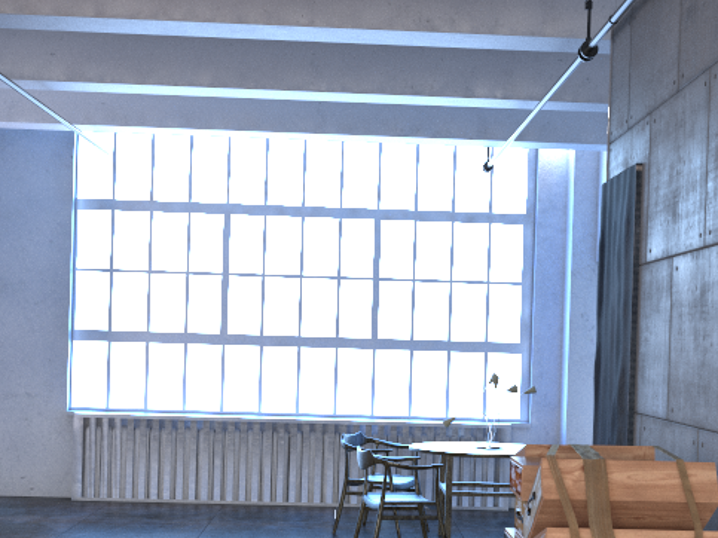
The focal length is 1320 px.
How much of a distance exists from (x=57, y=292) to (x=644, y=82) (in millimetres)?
8360

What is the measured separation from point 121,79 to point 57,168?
3775mm

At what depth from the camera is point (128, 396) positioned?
1335cm

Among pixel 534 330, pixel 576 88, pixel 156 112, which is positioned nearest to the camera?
pixel 576 88

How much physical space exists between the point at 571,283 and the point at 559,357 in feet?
2.74

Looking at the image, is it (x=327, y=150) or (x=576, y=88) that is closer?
(x=576, y=88)

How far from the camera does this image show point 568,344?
12.9 meters

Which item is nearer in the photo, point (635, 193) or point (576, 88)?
point (635, 193)

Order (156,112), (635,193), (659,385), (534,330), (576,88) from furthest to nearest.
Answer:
(534,330)
(156,112)
(576,88)
(635,193)
(659,385)

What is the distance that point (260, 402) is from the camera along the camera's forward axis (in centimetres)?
1335

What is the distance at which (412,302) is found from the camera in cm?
1341

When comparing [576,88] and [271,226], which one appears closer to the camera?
[576,88]

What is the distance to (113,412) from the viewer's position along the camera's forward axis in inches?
519

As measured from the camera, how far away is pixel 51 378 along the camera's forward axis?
43.4ft

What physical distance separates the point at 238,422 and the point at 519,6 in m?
6.56

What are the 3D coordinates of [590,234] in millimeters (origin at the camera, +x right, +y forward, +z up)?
(2291, 12967, 344)

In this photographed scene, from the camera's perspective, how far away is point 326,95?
997cm

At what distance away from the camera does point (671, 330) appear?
5491mm

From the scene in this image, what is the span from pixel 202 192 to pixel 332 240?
1388 millimetres

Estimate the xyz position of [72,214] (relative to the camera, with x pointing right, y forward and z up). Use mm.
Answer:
(-2855, 13336, 531)

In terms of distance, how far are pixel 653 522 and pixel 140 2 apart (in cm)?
508

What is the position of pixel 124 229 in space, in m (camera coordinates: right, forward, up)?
(-2.36, 13.44, 0.39)

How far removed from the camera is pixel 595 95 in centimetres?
984
